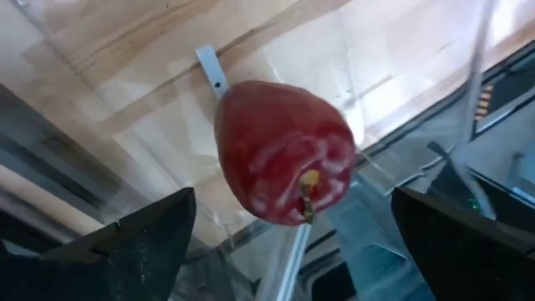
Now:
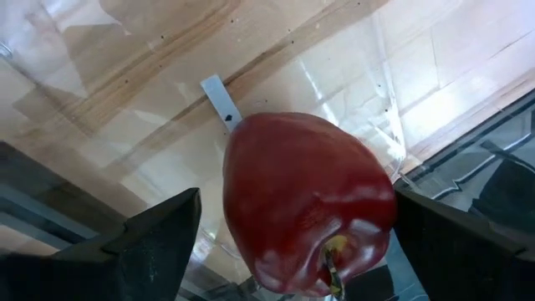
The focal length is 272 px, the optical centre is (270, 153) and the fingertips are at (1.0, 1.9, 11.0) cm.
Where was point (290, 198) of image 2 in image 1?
[277, 137]
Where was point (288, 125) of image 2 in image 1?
[274, 88]
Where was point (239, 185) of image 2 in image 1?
[234, 131]
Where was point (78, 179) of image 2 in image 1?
[73, 131]
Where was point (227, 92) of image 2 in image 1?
[218, 62]
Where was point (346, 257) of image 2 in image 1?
[317, 191]
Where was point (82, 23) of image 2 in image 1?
out of view
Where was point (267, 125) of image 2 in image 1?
[256, 88]
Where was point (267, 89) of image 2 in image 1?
[252, 63]
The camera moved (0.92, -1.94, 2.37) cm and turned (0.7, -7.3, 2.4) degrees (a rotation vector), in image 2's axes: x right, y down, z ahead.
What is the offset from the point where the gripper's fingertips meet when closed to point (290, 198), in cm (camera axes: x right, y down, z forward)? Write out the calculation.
Match in image 1: (277, 137)
Lens distortion: small
Corrected for the turn = (277, 137) rotated by (-0.7, 7.3, -2.4) degrees = (311, 139)
Shift in y = 139 - 198 = -59 px
Pixels from centre = 139 - 153 = -14 px
Depth = (focal length · move down - pixels from centre · move ahead) / shift = (272 · (-1.94) - (-14) · 2.37) / (-59) = (-527.68 - (-33.18)) / (-59) = -494.5 / (-59) = 8.4 cm
Right of the camera = (x - centre x) · depth / focal length = (290 - 270) · 8.4 / 272 = 0.6 cm
Down from the camera = (y - centre y) · depth / focal length = (198 - 153) · 8.4 / 272 = 1.4 cm
Offset = (right, down, depth) - fingertips = (0.6, 1.4, 8.4) - (1.0, 1.9, 11.0) = (-0.4, -0.5, -2.6) cm
Would the fingertips close on that exact spot? maybe
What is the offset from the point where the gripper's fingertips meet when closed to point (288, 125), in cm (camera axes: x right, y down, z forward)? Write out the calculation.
Match in image 1: (274, 88)
Lens distortion: small
Corrected for the turn = (274, 88) rotated by (-0.7, 7.3, -2.4) degrees = (306, 90)
Shift in y = 90 - 125 = -35 px
Pixels from centre = 90 - 153 = -63 px
Depth = (focal length · move down - pixels from centre · move ahead) / shift = (272 · (-1.94) - (-63) · 2.37) / (-35) = (-527.68 - (-149.31)) / (-35) = -378.37 / (-35) = 10.8 cm
Right of the camera = (x - centre x) · depth / focal length = (288 - 270) · 10.8 / 272 = 0.7 cm
Down from the camera = (y - centre y) · depth / focal length = (125 - 153) · 10.8 / 272 = -1.1 cm
Offset = (right, down, depth) - fingertips = (0.7, -1.1, 10.8) - (1.0, 1.9, 11.0) = (-0.3, -3.0, -0.2) cm
Would the fingertips close on that exact spot? no
